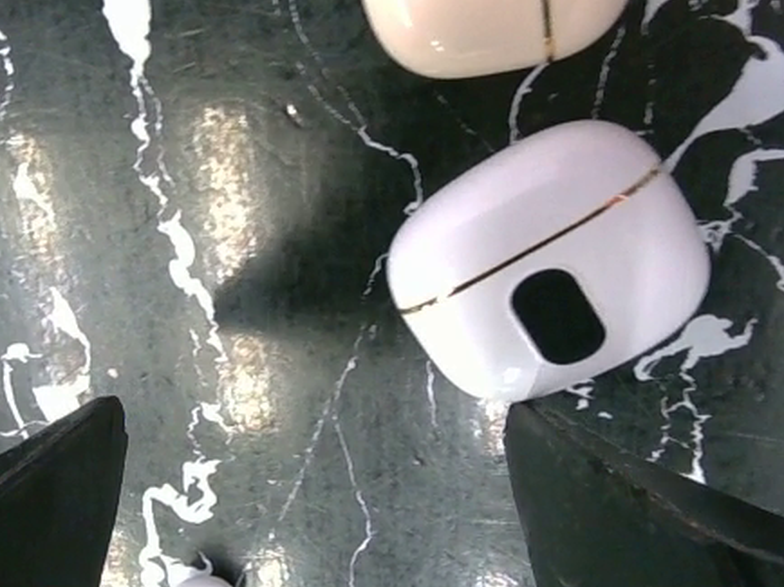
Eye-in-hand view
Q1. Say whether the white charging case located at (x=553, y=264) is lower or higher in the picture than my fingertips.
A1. higher

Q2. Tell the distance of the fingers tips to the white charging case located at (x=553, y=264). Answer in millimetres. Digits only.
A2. 58

